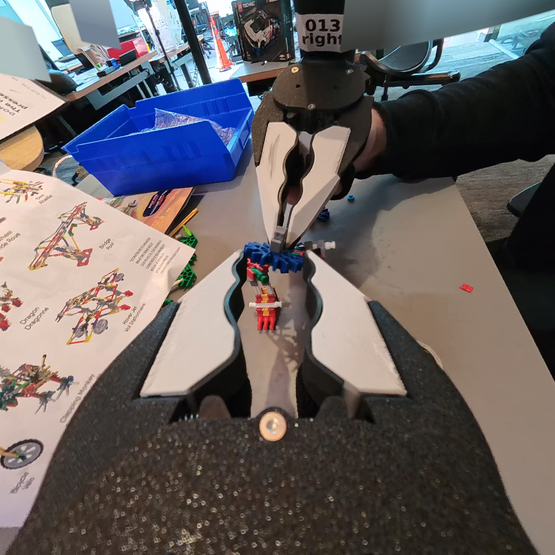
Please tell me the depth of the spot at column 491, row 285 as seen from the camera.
approximately 214 mm
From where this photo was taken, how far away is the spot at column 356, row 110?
approximately 176 mm
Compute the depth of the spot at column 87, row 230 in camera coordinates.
approximately 164 mm
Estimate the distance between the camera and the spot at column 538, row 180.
approximately 1299 mm
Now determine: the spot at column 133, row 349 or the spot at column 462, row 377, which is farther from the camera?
the spot at column 462, row 377
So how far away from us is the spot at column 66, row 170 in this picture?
approximately 2887 mm
